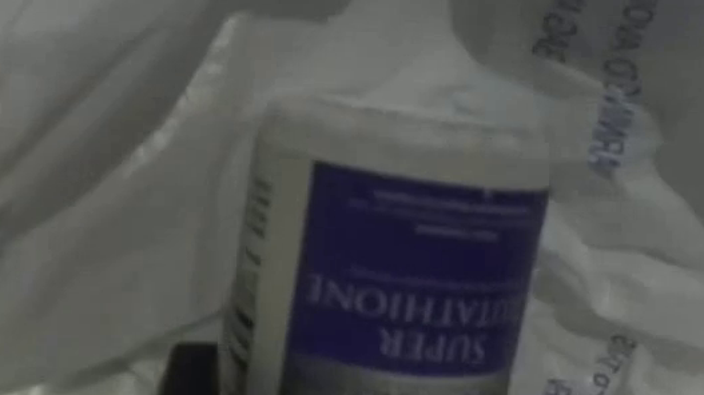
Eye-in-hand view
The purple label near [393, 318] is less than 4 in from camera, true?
nope

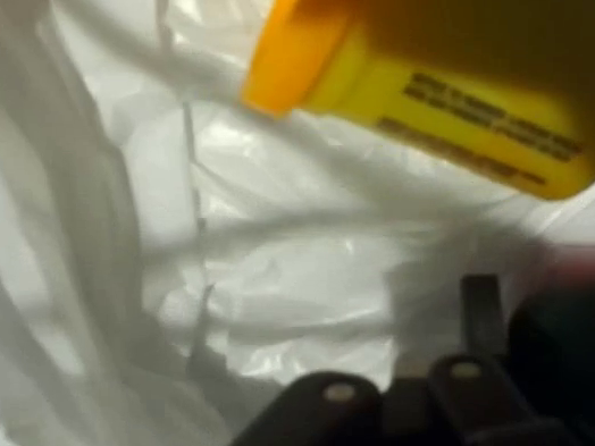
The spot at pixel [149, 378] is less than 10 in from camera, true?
yep

